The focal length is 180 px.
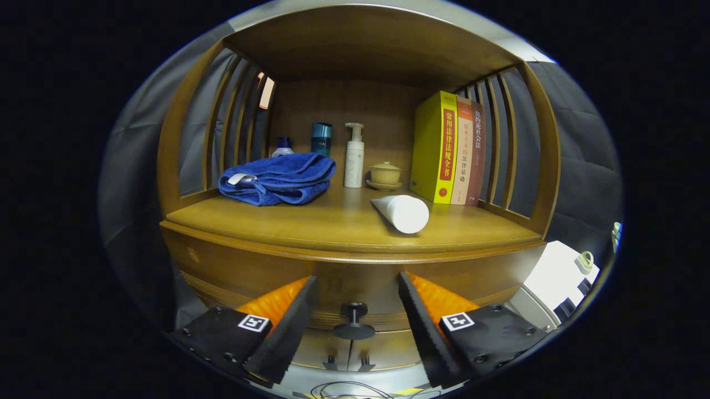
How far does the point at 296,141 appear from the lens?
0.45 meters

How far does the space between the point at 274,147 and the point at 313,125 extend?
140 mm

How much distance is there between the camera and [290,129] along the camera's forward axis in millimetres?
443

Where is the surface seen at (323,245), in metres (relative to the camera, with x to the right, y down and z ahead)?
(-0.030, 0.037, 0.146)

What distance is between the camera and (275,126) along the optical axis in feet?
1.43

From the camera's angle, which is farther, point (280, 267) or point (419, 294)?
point (280, 267)

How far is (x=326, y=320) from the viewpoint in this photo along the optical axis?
0.16 meters

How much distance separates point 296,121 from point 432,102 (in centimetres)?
35.9

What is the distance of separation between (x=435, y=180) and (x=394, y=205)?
206mm

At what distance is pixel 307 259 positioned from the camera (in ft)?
0.45

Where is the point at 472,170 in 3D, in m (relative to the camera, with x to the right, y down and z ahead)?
(0.230, -0.084, 0.315)

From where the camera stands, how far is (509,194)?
0.807 feet

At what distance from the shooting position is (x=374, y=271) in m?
0.14

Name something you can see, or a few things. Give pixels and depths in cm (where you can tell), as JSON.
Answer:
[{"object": "lidded cup", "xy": [385, 174], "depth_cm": 41.1}, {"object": "white tube", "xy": [402, 213], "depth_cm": 16.3}, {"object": "tabletop", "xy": [311, 225], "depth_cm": 18.2}, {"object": "blue towel", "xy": [278, 178], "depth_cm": 24.7}, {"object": "drawer knob", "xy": [354, 320]}]

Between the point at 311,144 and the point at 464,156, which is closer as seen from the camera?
the point at 464,156

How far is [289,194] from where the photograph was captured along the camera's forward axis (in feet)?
0.83

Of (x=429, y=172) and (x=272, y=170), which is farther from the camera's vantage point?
(x=429, y=172)

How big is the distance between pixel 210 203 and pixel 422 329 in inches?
13.38
